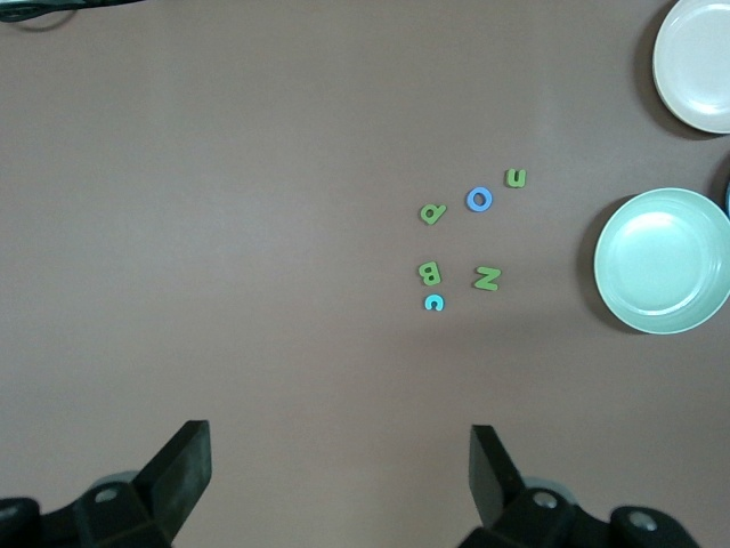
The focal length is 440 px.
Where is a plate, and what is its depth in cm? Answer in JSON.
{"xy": [663, 250], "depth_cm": 60.8}
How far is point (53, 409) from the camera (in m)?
0.623
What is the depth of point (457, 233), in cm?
61.2
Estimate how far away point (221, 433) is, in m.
0.627
